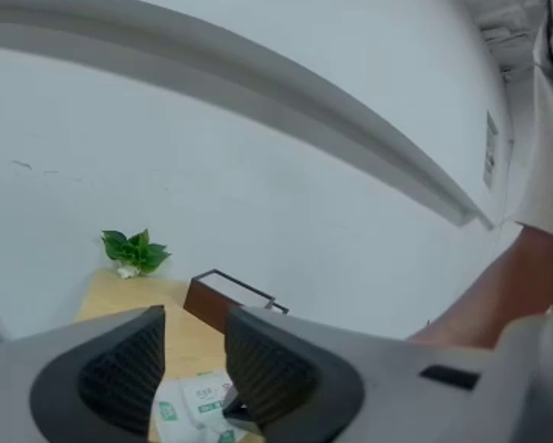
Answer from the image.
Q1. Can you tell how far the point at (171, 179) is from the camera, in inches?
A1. 25.4in

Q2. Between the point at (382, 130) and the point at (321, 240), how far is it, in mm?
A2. 525mm

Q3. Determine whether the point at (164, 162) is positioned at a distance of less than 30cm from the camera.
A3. no

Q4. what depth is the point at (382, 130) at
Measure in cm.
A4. 95.0cm

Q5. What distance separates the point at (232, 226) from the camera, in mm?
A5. 788mm

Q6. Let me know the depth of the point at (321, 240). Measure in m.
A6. 1.013m

